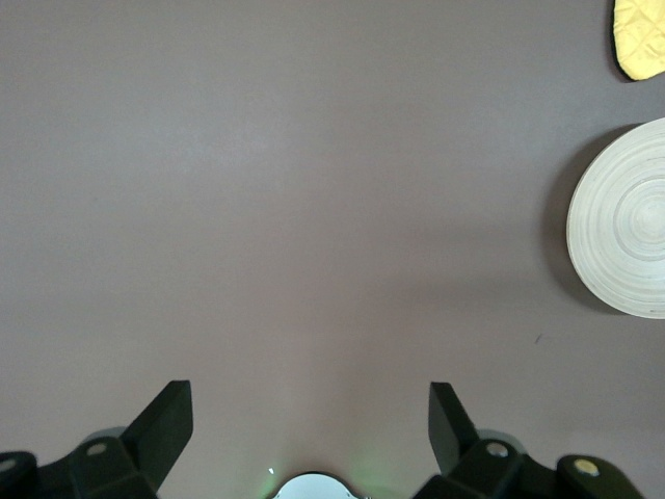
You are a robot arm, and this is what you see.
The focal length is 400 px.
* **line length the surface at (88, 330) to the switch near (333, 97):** not found
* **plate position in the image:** (622, 233)
